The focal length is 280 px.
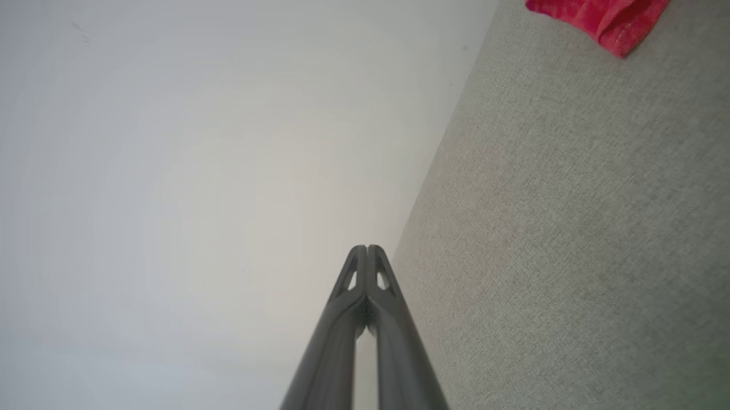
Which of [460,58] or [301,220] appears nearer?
[460,58]

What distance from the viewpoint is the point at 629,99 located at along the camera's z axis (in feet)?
0.462

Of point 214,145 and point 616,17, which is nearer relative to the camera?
point 616,17

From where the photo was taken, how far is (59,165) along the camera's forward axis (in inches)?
23.49

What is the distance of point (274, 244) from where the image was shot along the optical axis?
732 millimetres

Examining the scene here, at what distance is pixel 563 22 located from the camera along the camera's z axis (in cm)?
19.8

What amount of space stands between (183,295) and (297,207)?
0.479m

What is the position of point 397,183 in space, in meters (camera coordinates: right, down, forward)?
(0.077, -0.046, 0.664)

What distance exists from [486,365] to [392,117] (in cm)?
48.6

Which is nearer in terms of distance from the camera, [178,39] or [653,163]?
[653,163]

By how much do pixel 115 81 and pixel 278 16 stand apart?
34.4cm

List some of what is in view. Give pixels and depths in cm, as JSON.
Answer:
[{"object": "garment", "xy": [604, 16], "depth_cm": 14.3}]

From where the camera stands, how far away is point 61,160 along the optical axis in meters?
0.593

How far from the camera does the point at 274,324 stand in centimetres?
87.8

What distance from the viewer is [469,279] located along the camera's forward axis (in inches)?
9.52

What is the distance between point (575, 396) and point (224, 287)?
2.757 ft

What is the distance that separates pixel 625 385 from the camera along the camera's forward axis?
120mm

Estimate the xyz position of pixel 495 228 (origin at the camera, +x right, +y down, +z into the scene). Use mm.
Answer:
(104, 21, 222)
